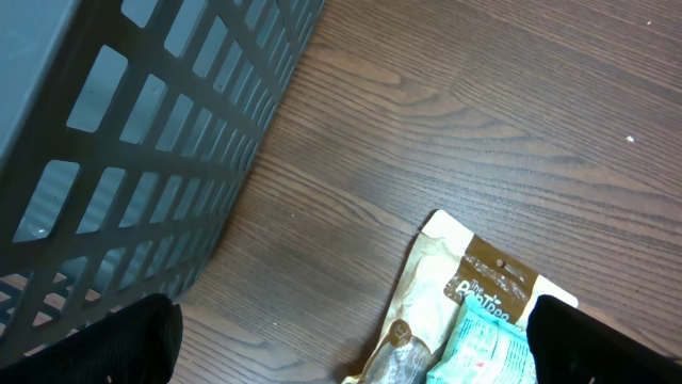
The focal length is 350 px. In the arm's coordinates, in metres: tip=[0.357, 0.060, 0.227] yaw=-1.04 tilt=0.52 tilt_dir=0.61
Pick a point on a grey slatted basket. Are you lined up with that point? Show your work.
Grey slatted basket: at (176, 116)
Spot straight below the gripper: (352, 244)
Offset right in the image ≈ -0.078 m
Offset up in the image ≈ 0.071 m
Image right, in the arm's axes = (cos(yaw), sin(yaw)) = (cos(-1.04), sin(-1.04)) = (0.506, -0.862)
Image up, in the arm's axes = (-sin(yaw), cos(yaw)) = (0.862, 0.506)
Move = offset right · image right + offset up · image up = -0.078 · (0.506, -0.862) + 0.071 · (0.862, 0.506) = (0.022, 0.103) m
Target = tip + move = (0.357, 0.060) + (0.022, 0.103) = (0.379, 0.163) m
Distance to move = √(0.022² + 0.103²) = 0.105 m
Lined up (within 0.02 m)? 0.105 ≥ 0.02, so no
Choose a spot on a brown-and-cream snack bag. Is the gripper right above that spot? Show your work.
Brown-and-cream snack bag: at (458, 267)
Spot straight below the gripper: (352, 244)
Offset right in the image ≈ 0.096 m
Offset up in the image ≈ -0.018 m
Image right, in the arm's axes = (cos(yaw), sin(yaw)) = (cos(-1.04), sin(-1.04)) = (0.506, -0.862)
Image up, in the arm's axes = (-sin(yaw), cos(yaw)) = (0.862, 0.506)
Move = offset right · image right + offset up · image up = 0.096 · (0.506, -0.862) + (-0.018) · (0.862, 0.506) = (0.033, -0.092) m
Target = tip + move = (0.357, 0.060) + (0.033, -0.092) = (0.390, -0.032) m
Distance to move = √(0.033² + (-0.092)²) = 0.098 m
Lined up (within 0.02 m)? 0.098 ≥ 0.02, so no
